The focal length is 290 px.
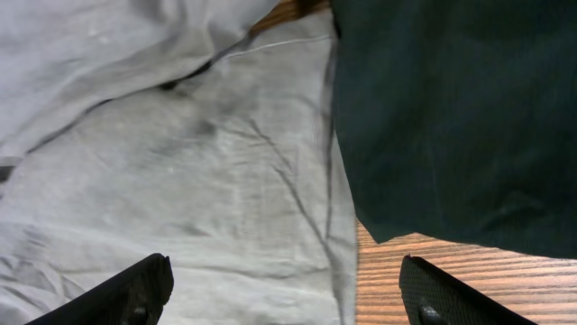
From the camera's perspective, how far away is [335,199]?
178 millimetres

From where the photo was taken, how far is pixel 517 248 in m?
0.113

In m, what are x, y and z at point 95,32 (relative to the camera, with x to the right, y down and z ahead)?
(-0.114, -0.077, 0.173)

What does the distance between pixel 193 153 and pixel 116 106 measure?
60mm

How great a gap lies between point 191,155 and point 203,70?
5.5 cm

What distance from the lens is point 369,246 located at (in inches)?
7.24

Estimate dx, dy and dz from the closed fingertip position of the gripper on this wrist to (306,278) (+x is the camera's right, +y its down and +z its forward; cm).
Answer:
(1.4, 4.7, 10.9)

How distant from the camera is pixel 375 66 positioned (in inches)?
4.68

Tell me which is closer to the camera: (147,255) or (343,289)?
(343,289)

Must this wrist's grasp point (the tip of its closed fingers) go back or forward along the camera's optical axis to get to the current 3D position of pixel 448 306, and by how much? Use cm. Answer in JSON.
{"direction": "back", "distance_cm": 2.5}

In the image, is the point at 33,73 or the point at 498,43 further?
the point at 33,73

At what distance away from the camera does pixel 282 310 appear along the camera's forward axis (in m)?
0.218

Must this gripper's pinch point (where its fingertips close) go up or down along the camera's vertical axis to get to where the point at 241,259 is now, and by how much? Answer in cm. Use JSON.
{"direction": "down", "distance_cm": 3.6}

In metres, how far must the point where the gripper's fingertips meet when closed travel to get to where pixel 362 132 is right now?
0.070

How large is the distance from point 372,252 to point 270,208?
0.070 meters

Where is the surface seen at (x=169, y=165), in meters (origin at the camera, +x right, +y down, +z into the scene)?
(-0.079, 0.003, 0.199)

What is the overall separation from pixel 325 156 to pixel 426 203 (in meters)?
0.064

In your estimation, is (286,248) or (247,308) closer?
(286,248)

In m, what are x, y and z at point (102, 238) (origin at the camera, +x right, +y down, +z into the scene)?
(-0.151, 0.063, 0.238)

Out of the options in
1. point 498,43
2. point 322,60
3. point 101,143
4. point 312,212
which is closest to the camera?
point 498,43

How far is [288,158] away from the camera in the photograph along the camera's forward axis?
0.177 m

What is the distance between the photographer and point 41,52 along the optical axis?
19.0cm

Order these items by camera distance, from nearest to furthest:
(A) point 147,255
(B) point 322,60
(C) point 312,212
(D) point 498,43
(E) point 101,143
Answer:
1. (D) point 498,43
2. (B) point 322,60
3. (C) point 312,212
4. (E) point 101,143
5. (A) point 147,255

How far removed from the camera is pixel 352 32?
0.401 ft

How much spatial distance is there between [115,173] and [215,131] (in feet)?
0.294

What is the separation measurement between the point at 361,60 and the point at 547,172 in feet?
0.255

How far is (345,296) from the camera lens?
201 mm
